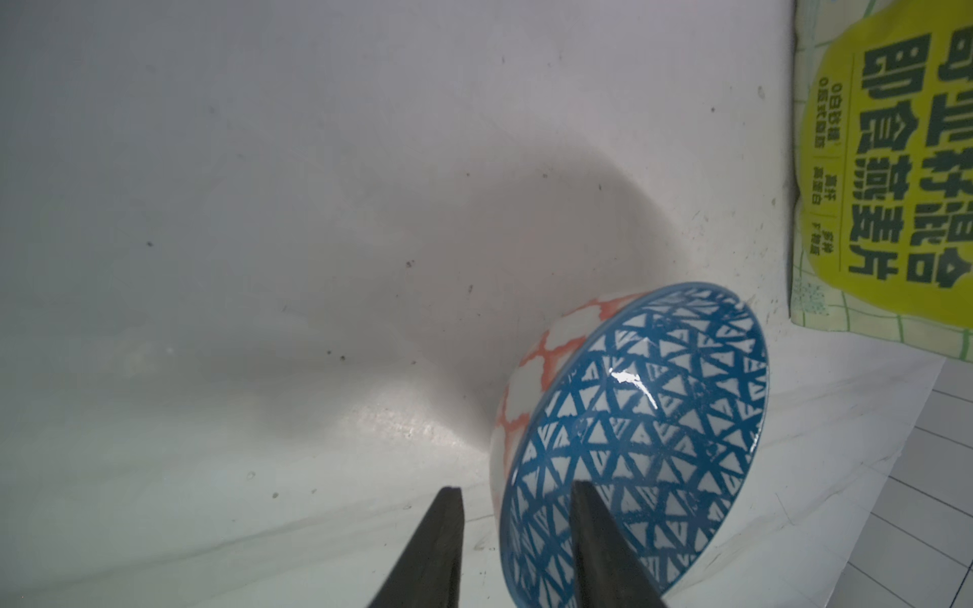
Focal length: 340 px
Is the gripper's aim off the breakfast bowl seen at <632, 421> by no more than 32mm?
No.
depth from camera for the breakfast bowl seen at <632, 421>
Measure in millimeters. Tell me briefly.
163mm from the camera.
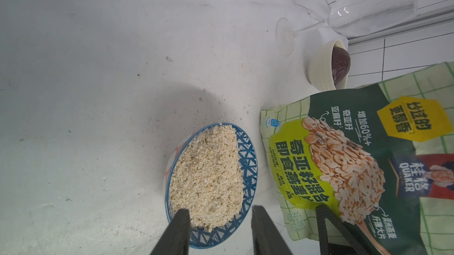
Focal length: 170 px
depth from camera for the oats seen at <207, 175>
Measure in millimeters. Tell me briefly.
169mm from the camera.
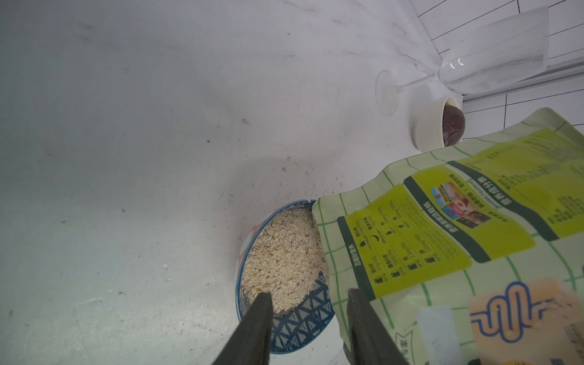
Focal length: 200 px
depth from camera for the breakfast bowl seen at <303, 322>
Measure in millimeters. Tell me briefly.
190mm from the camera.
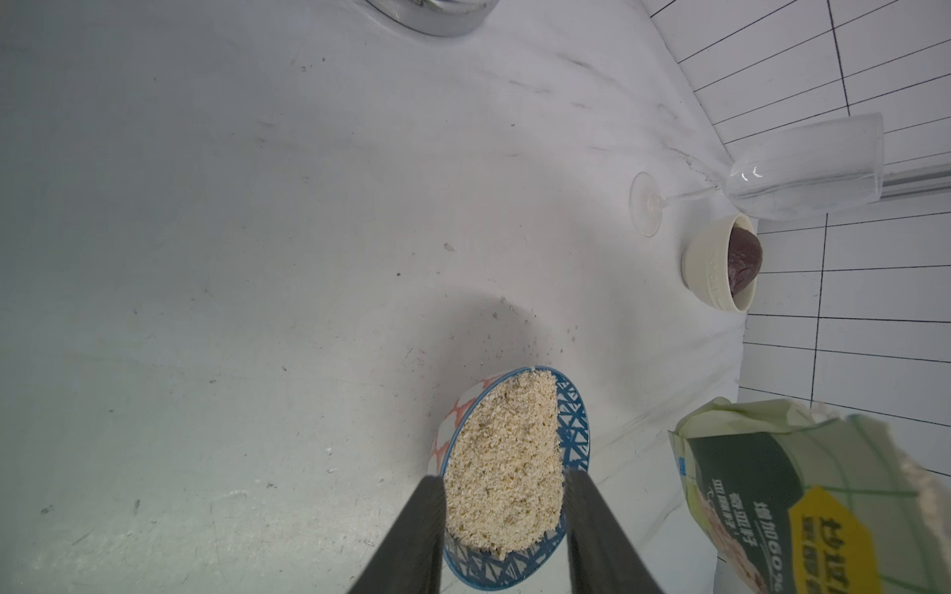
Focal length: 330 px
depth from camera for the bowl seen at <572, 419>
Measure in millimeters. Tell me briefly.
231mm from the camera.
